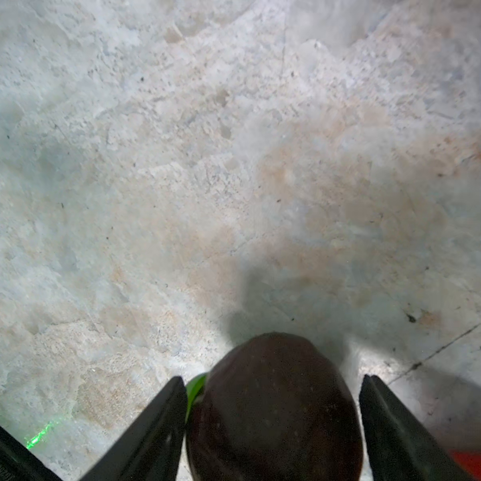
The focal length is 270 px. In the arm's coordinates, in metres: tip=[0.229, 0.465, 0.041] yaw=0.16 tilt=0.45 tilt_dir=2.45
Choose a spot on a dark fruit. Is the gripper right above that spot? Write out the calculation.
Dark fruit: pixel (274, 409)
Spot straight below the gripper: (269, 391)
Offset right in the image ≈ 0.006 m
Offset up in the image ≈ 0.008 m (as if seen from straight overhead; perspective puts the point's pixel below the landing spot)
Image right, in the arm's axes = (cos(yaw), sin(yaw)) = (cos(0.16), sin(0.16)) = (0.987, 0.159)
Image up, in the arm's axes = (-sin(yaw), cos(yaw)) = (-0.159, 0.987)
Move = offset right * image right + offset up * image up = 0.006 * (0.987, 0.159) + 0.008 * (-0.159, 0.987) = (0.005, 0.009) m
New position = tip + move = (0.229, 0.465) + (0.005, 0.009) = (0.234, 0.474) m
Length of the move = sqrt(0.005^2 + 0.009^2) = 0.010 m
Lined up (within 0.02 m)? 0.010 < 0.02, so yes
